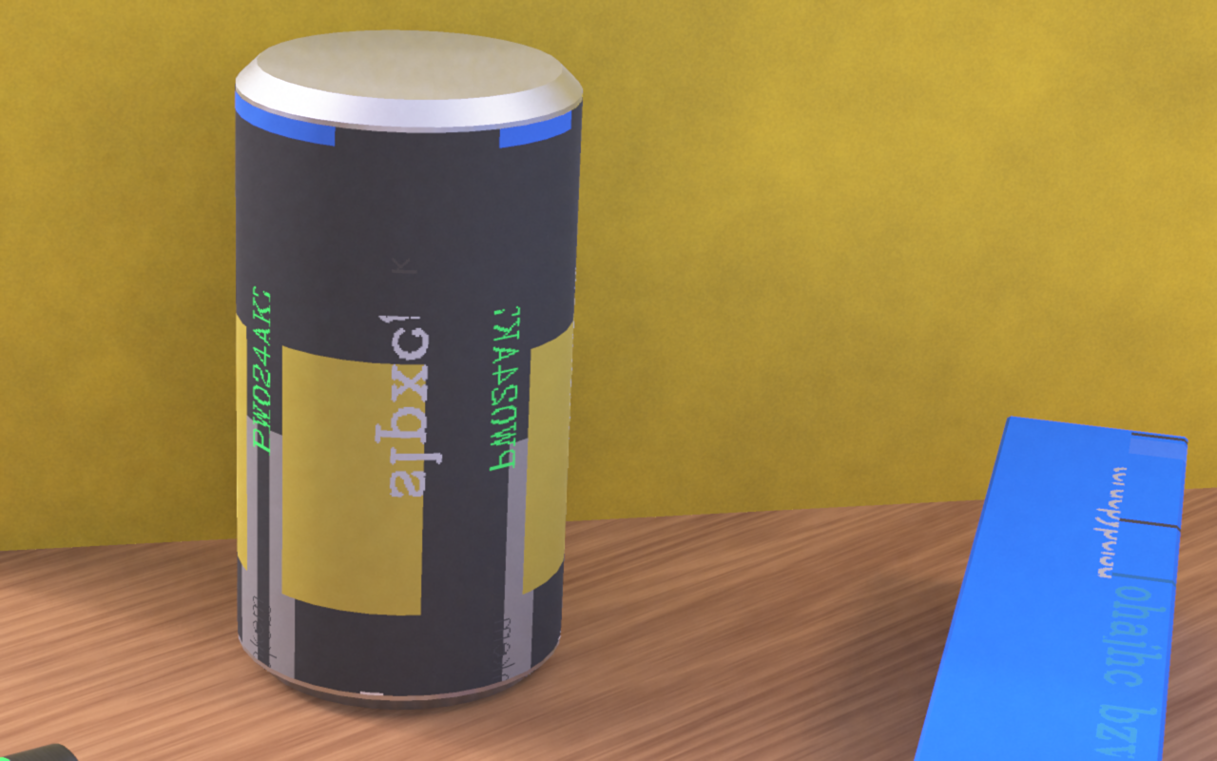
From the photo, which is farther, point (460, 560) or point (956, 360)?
point (956, 360)

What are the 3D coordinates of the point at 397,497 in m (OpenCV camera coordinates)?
(-0.040, 0.022, 0.499)

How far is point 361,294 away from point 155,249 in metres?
0.097

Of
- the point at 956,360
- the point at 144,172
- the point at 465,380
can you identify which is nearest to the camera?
the point at 465,380

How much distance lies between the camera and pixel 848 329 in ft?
2.008

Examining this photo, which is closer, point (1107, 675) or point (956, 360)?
point (1107, 675)

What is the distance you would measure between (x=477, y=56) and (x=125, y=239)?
99 millimetres

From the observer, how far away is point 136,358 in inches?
22.62

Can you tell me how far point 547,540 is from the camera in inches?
20.55

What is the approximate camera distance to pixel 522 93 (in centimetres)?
48.7

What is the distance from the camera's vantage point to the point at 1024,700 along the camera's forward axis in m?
0.443

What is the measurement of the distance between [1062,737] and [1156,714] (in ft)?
0.065

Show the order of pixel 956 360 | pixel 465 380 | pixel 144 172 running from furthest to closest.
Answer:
1. pixel 956 360
2. pixel 144 172
3. pixel 465 380

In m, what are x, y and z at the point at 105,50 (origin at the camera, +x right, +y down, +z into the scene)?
(-0.104, -0.068, 0.551)

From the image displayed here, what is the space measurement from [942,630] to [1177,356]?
112 millimetres

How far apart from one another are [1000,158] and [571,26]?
10.6cm

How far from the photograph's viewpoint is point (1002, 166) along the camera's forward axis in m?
0.607

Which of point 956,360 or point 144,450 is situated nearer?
point 144,450

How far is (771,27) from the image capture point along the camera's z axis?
1.912ft

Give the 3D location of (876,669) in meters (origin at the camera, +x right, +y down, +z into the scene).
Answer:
(0.055, 0.059, 0.545)

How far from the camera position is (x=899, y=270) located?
0.610 m

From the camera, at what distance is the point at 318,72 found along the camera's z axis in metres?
0.494

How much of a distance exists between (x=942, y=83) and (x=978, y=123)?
0.044 feet
